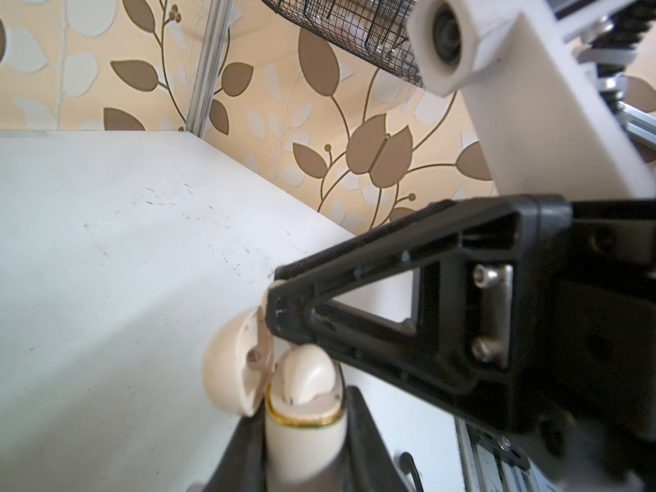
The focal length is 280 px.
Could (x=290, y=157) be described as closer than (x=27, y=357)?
No

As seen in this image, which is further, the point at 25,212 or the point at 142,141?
the point at 142,141

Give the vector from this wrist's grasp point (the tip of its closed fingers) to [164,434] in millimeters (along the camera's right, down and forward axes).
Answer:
(-108, 74, 89)

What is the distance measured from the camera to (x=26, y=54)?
1.156ft

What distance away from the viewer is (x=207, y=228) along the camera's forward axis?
0.392 meters

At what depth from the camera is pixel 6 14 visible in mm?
320

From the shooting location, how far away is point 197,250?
0.346 meters

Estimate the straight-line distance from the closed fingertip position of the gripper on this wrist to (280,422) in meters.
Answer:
0.031

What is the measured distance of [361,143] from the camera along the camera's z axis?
2.114 ft

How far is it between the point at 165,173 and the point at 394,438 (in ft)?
1.619

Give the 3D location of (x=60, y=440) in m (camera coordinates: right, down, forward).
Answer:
(-0.164, 0.112, 0.156)

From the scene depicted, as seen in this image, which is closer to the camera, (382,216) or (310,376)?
(310,376)

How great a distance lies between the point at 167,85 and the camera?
589 millimetres

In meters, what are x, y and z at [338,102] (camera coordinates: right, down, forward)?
(0.021, -0.306, 0.629)

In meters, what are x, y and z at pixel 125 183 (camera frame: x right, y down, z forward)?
(-0.302, -0.088, 0.384)

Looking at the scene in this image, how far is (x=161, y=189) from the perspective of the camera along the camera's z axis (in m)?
0.415

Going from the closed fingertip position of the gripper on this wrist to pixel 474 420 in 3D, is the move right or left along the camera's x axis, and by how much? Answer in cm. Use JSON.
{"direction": "right", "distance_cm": 5.4}

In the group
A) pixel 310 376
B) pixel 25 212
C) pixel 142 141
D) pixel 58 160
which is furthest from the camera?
pixel 142 141

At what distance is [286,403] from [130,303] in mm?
249

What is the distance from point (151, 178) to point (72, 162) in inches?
3.93

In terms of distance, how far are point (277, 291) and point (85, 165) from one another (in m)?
0.454

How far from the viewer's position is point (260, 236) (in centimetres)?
44.5

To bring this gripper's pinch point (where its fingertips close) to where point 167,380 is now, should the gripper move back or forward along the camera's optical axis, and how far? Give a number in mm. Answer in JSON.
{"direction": "forward", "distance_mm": 116}

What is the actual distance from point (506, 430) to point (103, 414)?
0.231m

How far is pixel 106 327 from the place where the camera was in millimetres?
217

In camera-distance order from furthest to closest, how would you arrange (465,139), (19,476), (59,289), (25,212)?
1. (465,139)
2. (25,212)
3. (59,289)
4. (19,476)

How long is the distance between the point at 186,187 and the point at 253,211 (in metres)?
0.120
